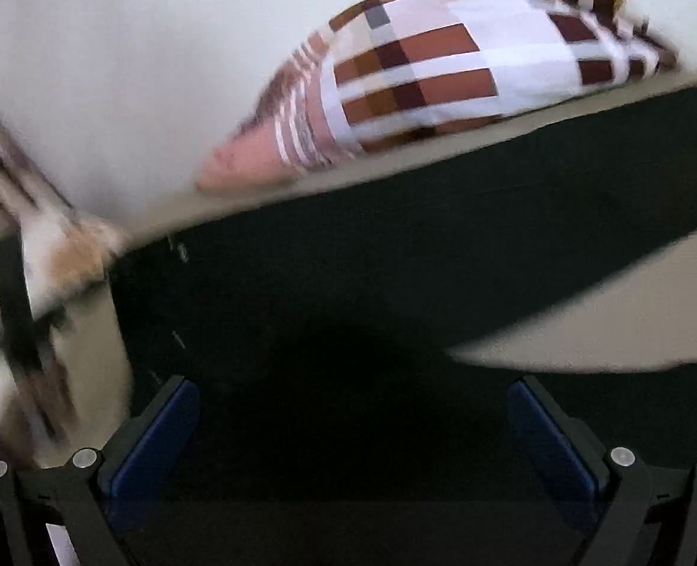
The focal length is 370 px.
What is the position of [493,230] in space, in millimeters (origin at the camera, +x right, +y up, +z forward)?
(109, 39, 258)

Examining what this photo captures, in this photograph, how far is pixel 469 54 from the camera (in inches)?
11.67

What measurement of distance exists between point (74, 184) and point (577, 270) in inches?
47.47

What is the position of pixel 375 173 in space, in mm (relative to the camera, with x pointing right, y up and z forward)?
(27, 111, 359)

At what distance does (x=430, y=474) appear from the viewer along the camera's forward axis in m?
0.172

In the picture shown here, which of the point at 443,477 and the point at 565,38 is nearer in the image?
the point at 443,477

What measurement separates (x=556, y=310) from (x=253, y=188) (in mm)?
395

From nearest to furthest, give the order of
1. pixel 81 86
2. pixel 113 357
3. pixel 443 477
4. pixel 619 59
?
pixel 443 477, pixel 619 59, pixel 113 357, pixel 81 86

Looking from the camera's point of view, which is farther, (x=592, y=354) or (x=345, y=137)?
(x=345, y=137)

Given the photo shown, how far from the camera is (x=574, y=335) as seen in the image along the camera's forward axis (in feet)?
0.620

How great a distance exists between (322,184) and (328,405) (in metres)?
0.248

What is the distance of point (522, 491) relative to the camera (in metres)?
0.147

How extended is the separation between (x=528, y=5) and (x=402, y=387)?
41.0 centimetres

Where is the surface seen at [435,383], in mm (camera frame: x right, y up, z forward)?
(51, -60, 208)

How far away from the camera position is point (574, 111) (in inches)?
11.67

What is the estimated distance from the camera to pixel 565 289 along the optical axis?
207mm

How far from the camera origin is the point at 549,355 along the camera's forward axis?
0.190m

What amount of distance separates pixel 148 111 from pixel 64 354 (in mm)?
507

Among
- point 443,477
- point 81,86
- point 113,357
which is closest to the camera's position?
point 443,477

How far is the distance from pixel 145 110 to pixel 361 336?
2.283 ft

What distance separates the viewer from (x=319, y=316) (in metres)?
0.278

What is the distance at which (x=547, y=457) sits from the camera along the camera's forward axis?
80mm

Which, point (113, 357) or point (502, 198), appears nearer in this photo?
point (502, 198)
